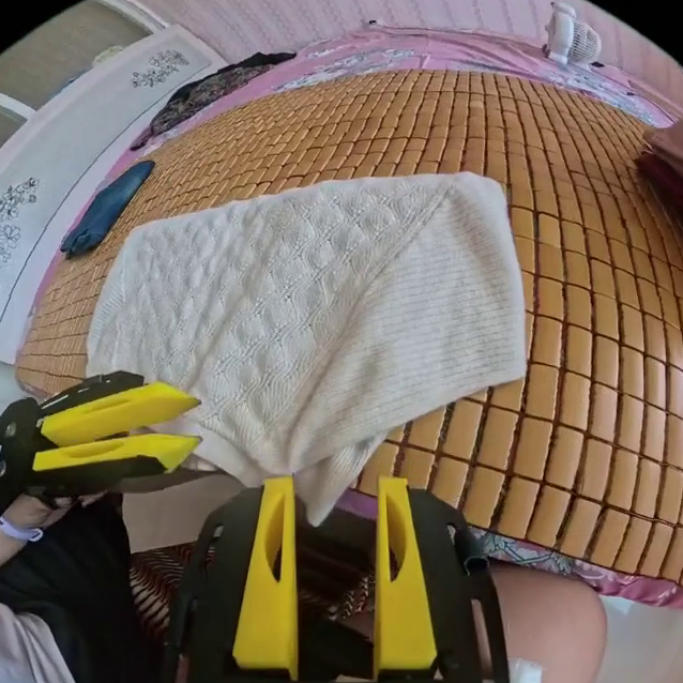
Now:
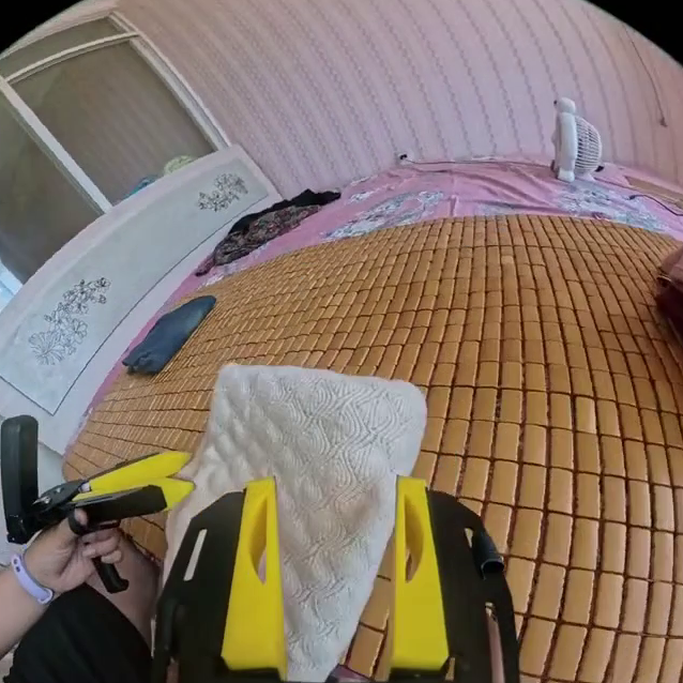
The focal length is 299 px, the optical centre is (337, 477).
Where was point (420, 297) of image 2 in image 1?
[377, 128]
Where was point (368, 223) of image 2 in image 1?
[326, 74]
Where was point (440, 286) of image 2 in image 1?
[400, 120]
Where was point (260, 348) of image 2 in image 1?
[203, 192]
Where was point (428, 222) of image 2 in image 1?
[393, 71]
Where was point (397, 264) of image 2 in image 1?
[354, 104]
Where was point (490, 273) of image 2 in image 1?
[457, 112]
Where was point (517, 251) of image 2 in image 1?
[489, 98]
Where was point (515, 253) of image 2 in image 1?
[486, 100]
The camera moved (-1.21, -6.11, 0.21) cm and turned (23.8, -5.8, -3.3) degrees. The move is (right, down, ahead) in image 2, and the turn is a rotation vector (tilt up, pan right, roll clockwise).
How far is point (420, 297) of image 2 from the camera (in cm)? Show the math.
Match in image 1: (377, 128)
Lens distortion: too large to triangulate
Estimated depth ≈ 36.1 cm
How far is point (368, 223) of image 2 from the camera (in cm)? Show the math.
Match in image 1: (326, 74)
Lens distortion: too large to triangulate
Estimated depth ≈ 60.9 cm
